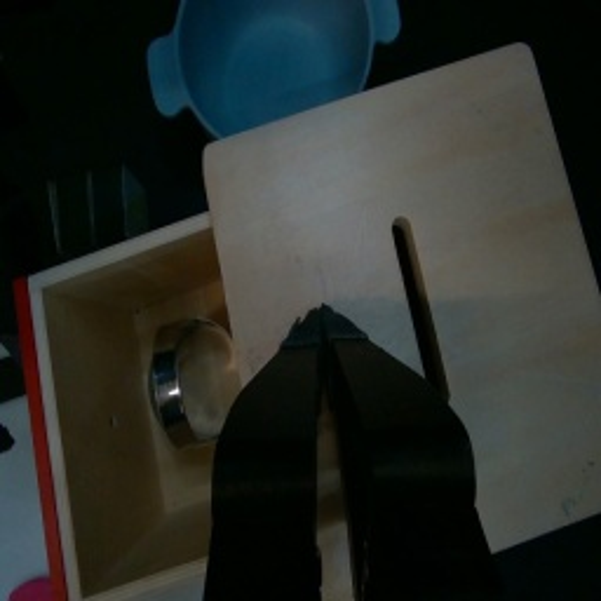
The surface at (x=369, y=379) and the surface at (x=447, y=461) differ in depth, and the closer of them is the surface at (x=447, y=461).
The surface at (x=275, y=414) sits 3.3 inches from the camera.
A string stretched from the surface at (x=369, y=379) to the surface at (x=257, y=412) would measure 1.2 inches.
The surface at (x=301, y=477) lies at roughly 2.8 inches from the camera.
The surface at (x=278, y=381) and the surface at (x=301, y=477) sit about 1.1 inches from each other.
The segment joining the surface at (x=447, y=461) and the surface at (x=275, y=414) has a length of 1.4 inches.
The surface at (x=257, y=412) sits 3.3 inches from the camera.
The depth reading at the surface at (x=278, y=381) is 3.8 inches.
